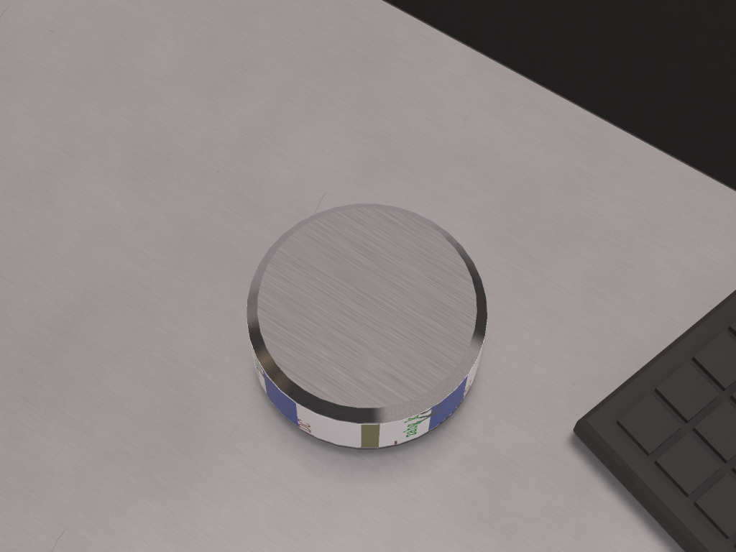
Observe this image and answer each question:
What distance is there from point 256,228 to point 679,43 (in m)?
0.51

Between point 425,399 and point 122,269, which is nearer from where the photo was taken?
point 425,399

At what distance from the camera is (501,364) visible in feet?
1.60

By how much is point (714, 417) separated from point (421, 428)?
103mm

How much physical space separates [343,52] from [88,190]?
0.12 meters

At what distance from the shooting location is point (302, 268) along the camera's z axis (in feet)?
1.52

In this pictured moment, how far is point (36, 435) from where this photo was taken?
47.3 cm

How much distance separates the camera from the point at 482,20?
3.412ft

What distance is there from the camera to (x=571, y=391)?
483mm

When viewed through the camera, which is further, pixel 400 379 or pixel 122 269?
pixel 122 269

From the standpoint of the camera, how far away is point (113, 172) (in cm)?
52.1

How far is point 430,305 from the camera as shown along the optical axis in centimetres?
45.9

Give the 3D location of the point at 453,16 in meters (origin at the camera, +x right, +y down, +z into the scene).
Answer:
(0.069, -0.209, 1.059)

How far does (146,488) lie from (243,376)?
0.176 feet

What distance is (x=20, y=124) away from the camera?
53.0cm

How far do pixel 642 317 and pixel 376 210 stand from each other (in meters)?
0.11

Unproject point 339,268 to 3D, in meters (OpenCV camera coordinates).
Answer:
(-0.010, -0.003, 0.465)

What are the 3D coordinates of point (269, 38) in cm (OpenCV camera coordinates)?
(-4.1, -10.0, 55.0)

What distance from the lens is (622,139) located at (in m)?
0.53

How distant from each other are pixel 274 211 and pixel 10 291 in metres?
0.10

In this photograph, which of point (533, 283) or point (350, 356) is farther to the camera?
point (533, 283)
